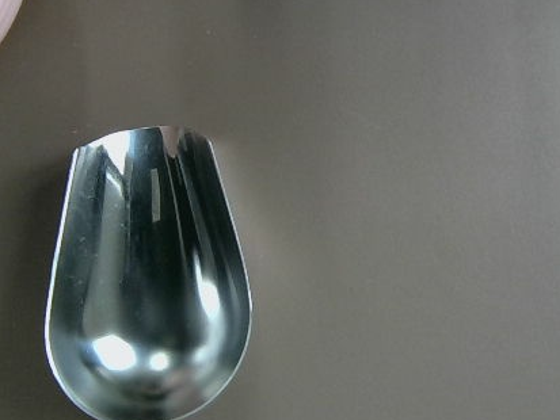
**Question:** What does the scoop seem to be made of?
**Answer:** Shiny metal

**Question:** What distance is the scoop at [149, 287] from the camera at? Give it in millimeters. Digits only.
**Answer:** 315

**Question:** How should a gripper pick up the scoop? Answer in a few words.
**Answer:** Grip gently across its side edges

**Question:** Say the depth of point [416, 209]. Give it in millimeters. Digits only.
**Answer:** 330

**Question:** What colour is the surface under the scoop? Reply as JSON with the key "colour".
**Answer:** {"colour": "grey-brown"}

